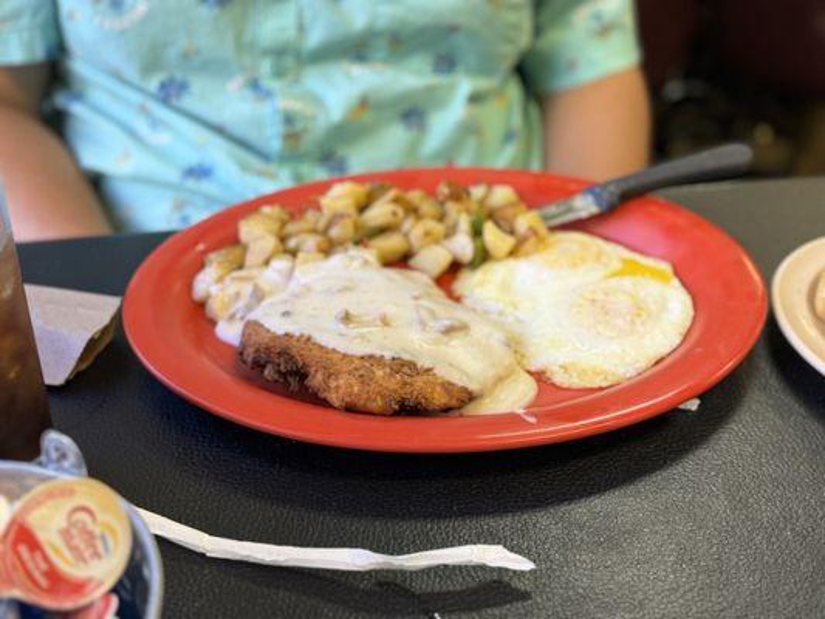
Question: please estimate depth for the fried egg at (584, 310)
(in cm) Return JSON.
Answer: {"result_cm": 70.0}

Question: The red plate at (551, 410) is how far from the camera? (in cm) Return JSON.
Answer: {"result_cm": 61.1}

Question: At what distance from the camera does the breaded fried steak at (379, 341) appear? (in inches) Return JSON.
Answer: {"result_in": 25.2}

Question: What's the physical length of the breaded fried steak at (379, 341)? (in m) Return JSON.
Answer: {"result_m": 0.144}

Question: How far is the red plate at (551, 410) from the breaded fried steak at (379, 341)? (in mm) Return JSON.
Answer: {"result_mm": 85}

